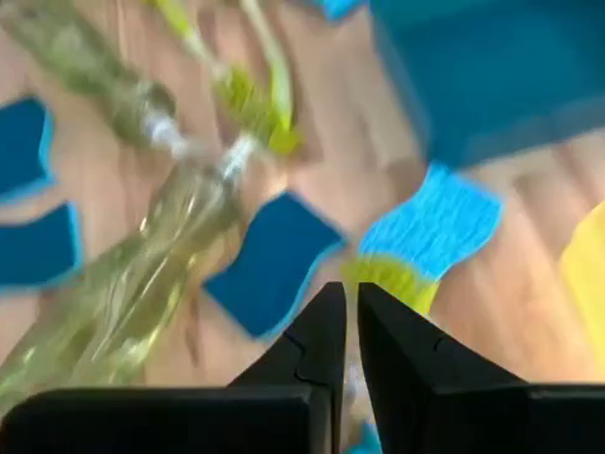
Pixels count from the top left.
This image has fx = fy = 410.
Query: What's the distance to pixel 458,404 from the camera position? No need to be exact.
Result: 50 mm
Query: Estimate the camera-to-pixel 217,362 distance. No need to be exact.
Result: 306 mm
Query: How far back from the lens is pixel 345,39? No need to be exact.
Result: 401 mm
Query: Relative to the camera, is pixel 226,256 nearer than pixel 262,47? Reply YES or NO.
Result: YES
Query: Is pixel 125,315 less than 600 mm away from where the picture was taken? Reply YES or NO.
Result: YES
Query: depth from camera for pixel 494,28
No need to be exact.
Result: 378 mm
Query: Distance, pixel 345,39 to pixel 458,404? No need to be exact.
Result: 408 mm
